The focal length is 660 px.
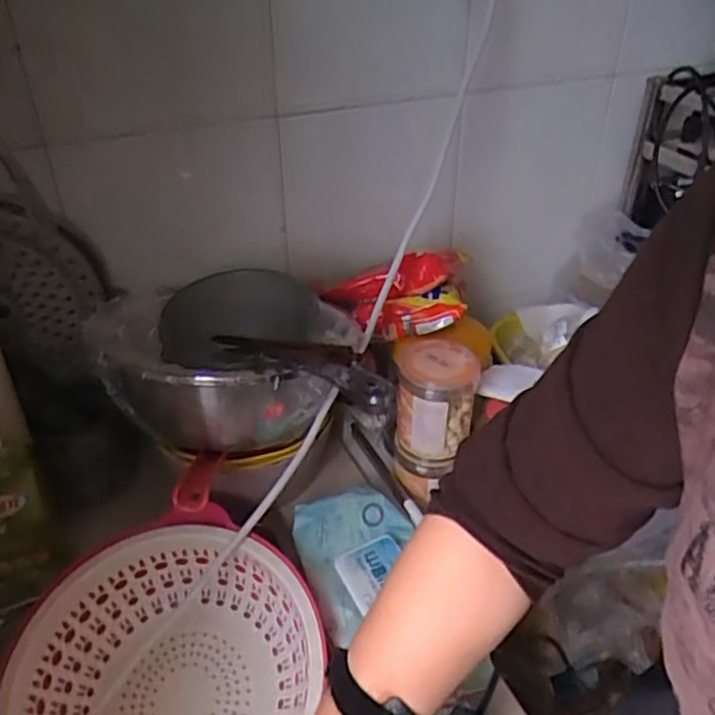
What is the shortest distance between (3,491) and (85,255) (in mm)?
261

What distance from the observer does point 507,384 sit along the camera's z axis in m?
0.783

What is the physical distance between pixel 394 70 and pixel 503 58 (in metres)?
0.135

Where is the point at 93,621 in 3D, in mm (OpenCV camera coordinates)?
(-271, 271, 681)

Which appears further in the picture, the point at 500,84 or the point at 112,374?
the point at 500,84

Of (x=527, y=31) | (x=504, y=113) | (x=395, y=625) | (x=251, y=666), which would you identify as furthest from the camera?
(x=504, y=113)

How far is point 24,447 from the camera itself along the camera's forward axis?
674 millimetres

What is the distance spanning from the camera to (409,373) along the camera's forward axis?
0.718 metres

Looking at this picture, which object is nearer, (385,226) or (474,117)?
(474,117)

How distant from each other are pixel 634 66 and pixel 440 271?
0.472 meters

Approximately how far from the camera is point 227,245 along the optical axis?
111.3 centimetres

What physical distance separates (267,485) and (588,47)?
705 mm

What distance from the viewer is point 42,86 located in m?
0.743

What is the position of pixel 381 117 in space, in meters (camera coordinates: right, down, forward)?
(0.029, -0.292, 0.808)

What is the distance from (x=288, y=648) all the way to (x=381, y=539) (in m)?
0.144

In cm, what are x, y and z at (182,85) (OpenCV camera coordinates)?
(-16.2, -25.2, 61.4)

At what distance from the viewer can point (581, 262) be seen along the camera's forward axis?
0.988 meters

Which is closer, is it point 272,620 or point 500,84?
point 272,620

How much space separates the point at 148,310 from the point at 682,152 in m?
0.753

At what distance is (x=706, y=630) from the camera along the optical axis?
0.799 feet

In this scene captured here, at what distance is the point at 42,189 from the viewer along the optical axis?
25.16 inches

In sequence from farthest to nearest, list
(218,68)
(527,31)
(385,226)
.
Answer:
(385,226) > (527,31) > (218,68)

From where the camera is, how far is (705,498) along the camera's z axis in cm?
25.6
